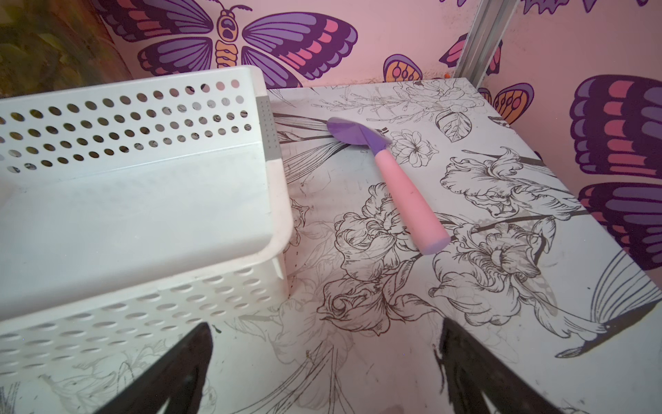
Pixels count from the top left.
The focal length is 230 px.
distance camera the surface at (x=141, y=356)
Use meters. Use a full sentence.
Measured from the camera, the surface at (x=141, y=356) is 0.158 m away.
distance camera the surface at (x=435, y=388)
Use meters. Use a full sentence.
Measured from the camera, the surface at (x=435, y=388) is 0.144 m away.
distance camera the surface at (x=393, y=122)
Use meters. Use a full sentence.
Measured from the camera, the surface at (x=393, y=122) is 0.313 m away.
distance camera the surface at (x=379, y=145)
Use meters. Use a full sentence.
Measured from the camera, the surface at (x=379, y=145) is 0.244 m away.
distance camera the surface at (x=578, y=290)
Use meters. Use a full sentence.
Measured from the camera, the surface at (x=578, y=290) is 0.178 m away.
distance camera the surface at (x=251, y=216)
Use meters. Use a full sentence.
Measured from the camera, the surface at (x=251, y=216) is 0.221 m away.
